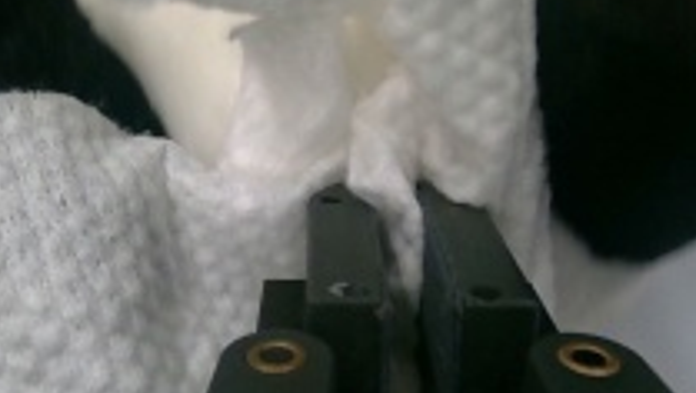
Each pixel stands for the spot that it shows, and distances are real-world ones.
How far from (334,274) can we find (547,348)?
2.4 cm

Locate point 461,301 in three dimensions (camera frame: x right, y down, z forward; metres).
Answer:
(0.012, 0.011, 0.076)

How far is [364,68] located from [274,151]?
2.1 centimetres

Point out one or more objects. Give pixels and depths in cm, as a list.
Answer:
- white textured wipe (24, 271): 10.2 cm

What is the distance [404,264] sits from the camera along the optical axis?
0.098 metres

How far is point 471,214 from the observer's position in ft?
0.311

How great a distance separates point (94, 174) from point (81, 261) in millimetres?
14

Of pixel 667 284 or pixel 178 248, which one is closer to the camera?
pixel 178 248

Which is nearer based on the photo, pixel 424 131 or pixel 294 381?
pixel 294 381

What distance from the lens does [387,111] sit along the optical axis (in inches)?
4.13

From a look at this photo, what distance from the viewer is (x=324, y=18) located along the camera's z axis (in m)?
0.120

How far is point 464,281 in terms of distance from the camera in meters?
0.079

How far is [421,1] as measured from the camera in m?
0.096

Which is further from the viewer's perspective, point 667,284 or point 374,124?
point 667,284

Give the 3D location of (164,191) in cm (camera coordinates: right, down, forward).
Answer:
(-3.0, -0.1, 11.6)

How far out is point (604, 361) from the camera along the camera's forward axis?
7.0 cm

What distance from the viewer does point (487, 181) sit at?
0.328 ft
